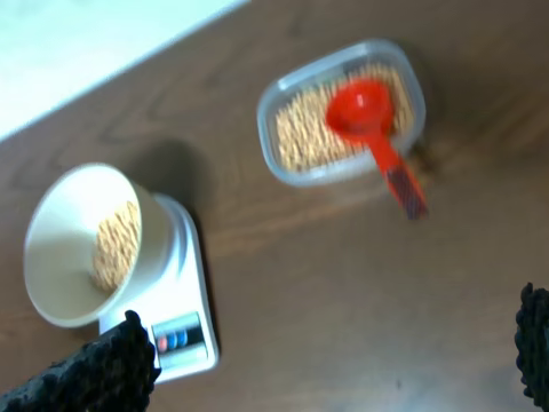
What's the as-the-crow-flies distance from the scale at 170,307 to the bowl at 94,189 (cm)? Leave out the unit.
16
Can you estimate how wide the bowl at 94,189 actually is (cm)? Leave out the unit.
17
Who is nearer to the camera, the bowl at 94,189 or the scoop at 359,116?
scoop
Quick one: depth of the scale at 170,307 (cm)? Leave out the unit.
43
